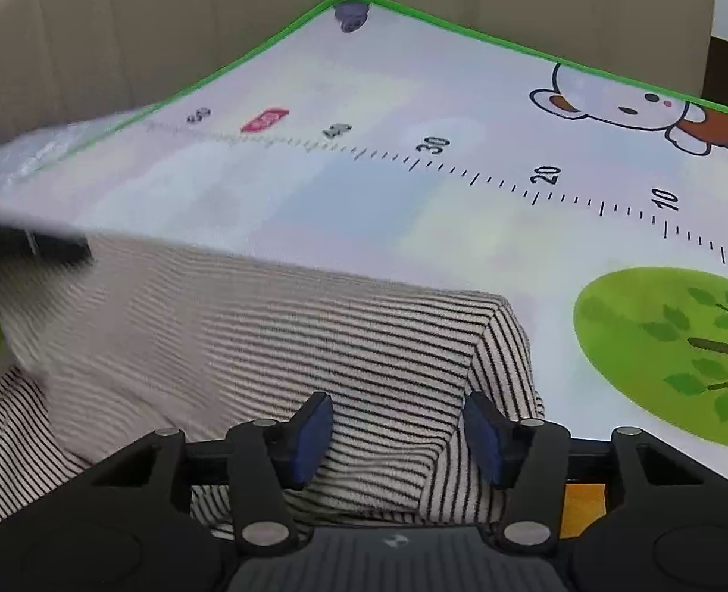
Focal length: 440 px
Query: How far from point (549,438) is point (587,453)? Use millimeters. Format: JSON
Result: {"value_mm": 9}
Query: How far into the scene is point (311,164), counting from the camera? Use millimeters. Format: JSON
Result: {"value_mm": 359}
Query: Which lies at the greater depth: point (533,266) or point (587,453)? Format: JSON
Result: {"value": "point (533,266)"}
